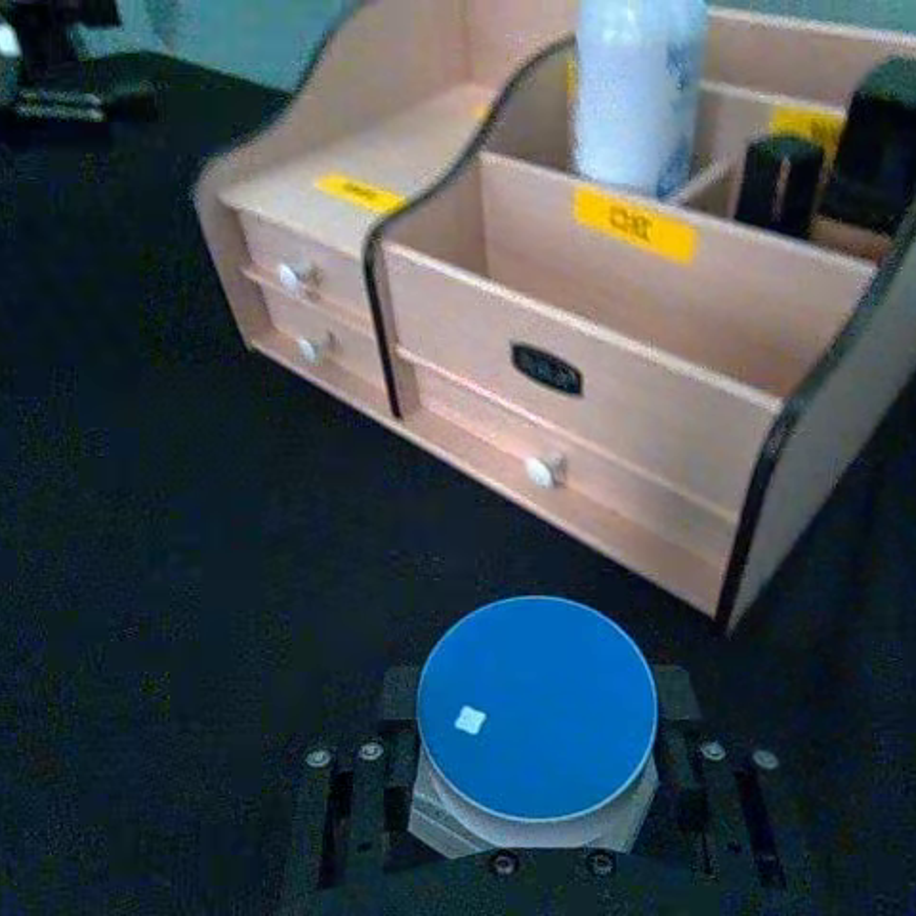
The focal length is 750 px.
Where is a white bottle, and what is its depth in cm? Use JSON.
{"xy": [640, 46], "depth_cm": 24.3}
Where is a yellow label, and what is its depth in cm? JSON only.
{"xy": [617, 218], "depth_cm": 27.2}
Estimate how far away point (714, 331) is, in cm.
27.2
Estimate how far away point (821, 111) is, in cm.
26.2
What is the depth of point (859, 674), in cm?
24.1
